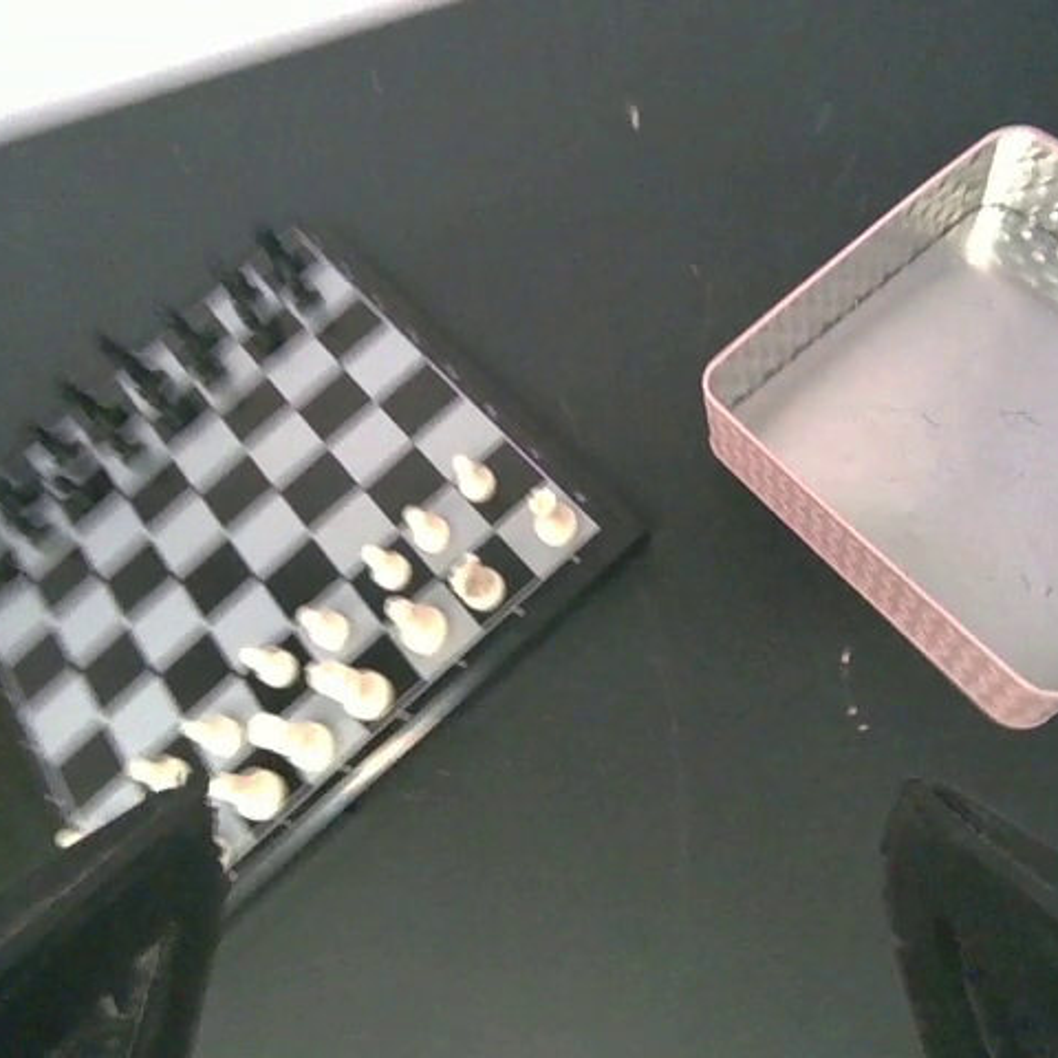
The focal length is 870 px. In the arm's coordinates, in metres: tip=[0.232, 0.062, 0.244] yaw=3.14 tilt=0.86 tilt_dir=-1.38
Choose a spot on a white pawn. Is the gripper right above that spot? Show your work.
White pawn: pixel (554, 519)
Spot straight below the gripper: (696, 866)
Offset right in the image ≈ -0.045 m
Offset up in the image ≈ 0.131 m
Image right, in the arm's axes = (cos(yaw), sin(yaw)) = (cos(3.14), sin(3.14)) = (-1.000, 0.002)
Image up, in the arm's axes = (-sin(yaw), cos(yaw)) = (-0.002, -1.000)
Move = offset right × image right + offset up × image up = -0.045 × (-1.000, 0.002) + 0.131 × (-0.002, -1.000) = (0.045, -0.131) m
Goal = tip + move = (0.232, 0.062) + (0.045, -0.131) = (0.277, -0.069) m
Distance to move = √(0.045² + (-0.131)²) = 0.139 m
Lined up (within 0.02 m)? 0.139 ≥ 0.02, so no
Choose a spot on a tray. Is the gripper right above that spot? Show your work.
Tray: pixel (990, 408)
Spot straight below the gripper: (696, 866)
Offset right in the image ≈ 0.132 m
Offset up in the image ≈ 0.173 m
Image right, in the arm's axes = (cos(yaw), sin(yaw)) = (cos(3.14), sin(3.14)) = (-1.000, 0.002)
Image up, in the arm's axes = (-sin(yaw), cos(yaw)) = (-0.002, -1.000)
Move = offset right × image right + offset up × image up = 0.132 × (-1.000, 0.002) + 0.173 × (-0.002, -1.000) = (-0.132, -0.173) m
Goal = tip + move = (0.232, 0.062) + (-0.132, -0.173) = (0.100, -0.111) m
Distance to move = √((-0.132)² + (-0.173)²) = 0.218 m
Lined up (within 0.02 m)? 0.218 ≥ 0.02, so no
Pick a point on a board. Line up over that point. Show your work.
Board: pixel (208, 494)
Spot straight below the gripper: (696, 866)
Offset right in the image ≈ -0.222 m
Offset up in the image ≈ 0.171 m
Image right, in the arm's axes = (cos(yaw), sin(yaw)) = (cos(3.14), sin(3.14)) = (-1.000, 0.002)
Image up, in the arm's axes = (-sin(yaw), cos(yaw)) = (-0.002, -1.000)
Move = offset right × image right + offset up × image up = -0.222 × (-1.000, 0.002) + 0.171 × (-0.002, -1.000) = (0.222, -0.171) m
Goal = tip + move = (0.232, 0.062) + (0.222, -0.171) = (0.454, -0.109) m
Distance to move = √(0.222² + (-0.171)²) = 0.280 m
Lined up to begin with (within 0.02 m)? 0.280 ≥ 0.02, so no
